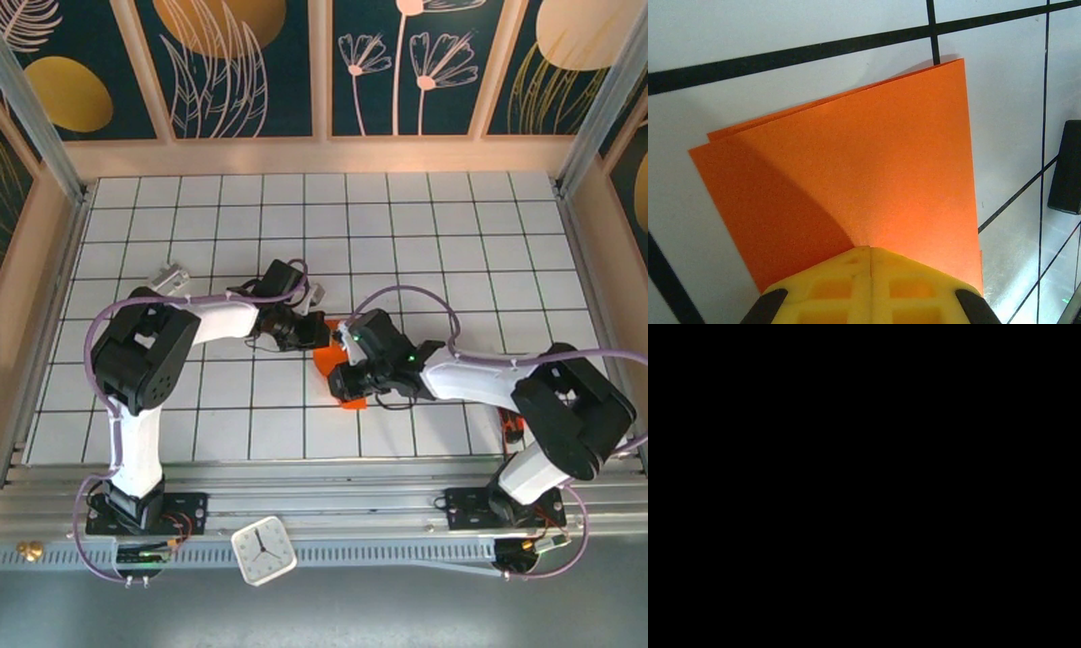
> depth of the spot at 981,72 relative to the sheet seen at 852,183, how much more
Report lengths in cm. Digits only.
3.4
> Quick one: how much further out is the spot at 870,201 than the spot at 734,244? Report lengths in cm. Digits only.
2.4
> Which is farther from the spot the photo was taken from, the spot at 948,85 or the spot at 1049,38?
spot at 1049,38
> Estimate depth: the spot at 994,302. Report lengths in cm. Digits only.
17.2
> Range to the spot at 975,45? Report lengths in cm. Digits only.
11.2
> how far apart the sheet seen at 852,183 and the spot at 975,45
Report lengths in cm. Digits only.
8.1
